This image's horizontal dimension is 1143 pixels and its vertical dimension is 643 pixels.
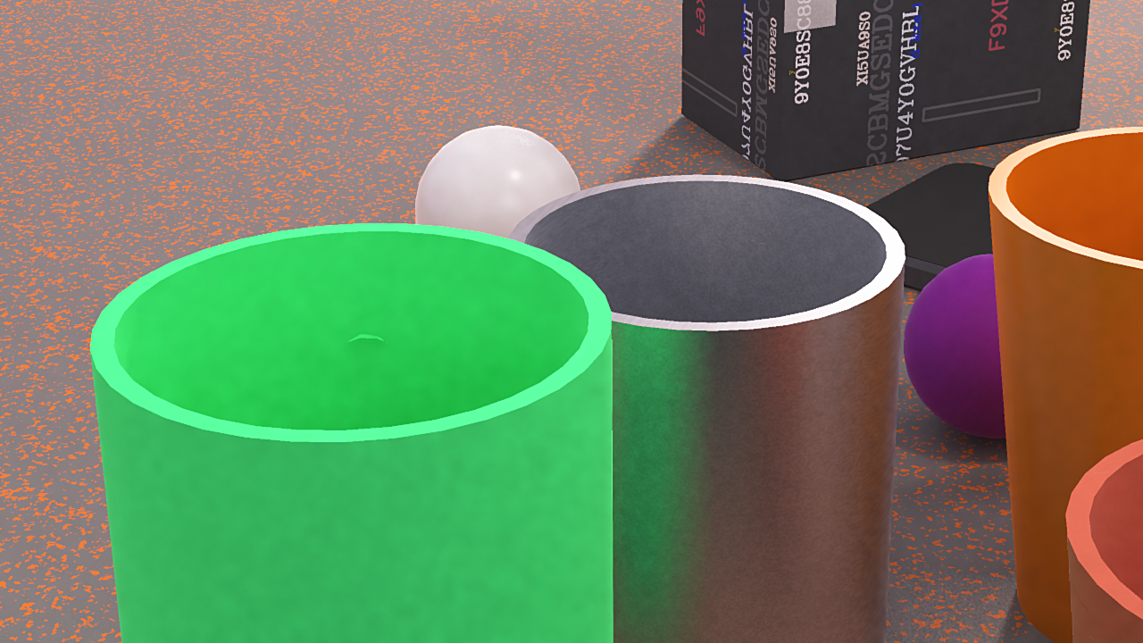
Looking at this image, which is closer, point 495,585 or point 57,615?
point 495,585

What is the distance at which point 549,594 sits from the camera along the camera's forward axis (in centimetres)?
29.8

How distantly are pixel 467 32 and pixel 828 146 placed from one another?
0.17 meters

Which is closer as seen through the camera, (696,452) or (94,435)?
(696,452)

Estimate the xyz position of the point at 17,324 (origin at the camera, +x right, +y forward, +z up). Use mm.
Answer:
(-133, 560, -1)

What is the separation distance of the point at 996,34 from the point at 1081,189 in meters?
0.22

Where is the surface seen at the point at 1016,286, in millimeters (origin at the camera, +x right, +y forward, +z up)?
(76, 401, 6)

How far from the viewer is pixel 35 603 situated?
17.51 inches

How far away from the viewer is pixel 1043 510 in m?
0.42

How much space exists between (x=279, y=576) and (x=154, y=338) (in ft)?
0.17

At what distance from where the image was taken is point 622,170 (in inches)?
25.54

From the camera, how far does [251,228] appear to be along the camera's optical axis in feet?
2.01

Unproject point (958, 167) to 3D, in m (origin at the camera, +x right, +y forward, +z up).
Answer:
(0.103, 0.625, 0.041)

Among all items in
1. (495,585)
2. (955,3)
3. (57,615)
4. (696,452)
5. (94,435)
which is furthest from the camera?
(955,3)

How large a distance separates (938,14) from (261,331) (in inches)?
13.57

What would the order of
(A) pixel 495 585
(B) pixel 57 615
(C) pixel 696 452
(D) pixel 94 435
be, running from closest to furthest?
(A) pixel 495 585 < (C) pixel 696 452 < (B) pixel 57 615 < (D) pixel 94 435

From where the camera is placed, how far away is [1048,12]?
2.141 ft

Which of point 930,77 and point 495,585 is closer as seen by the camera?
point 495,585

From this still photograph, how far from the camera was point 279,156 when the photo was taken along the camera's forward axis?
0.66m

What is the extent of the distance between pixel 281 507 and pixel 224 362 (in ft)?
0.19

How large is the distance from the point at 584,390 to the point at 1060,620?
0.16m

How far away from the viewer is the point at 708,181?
42.4cm

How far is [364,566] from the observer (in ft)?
0.93
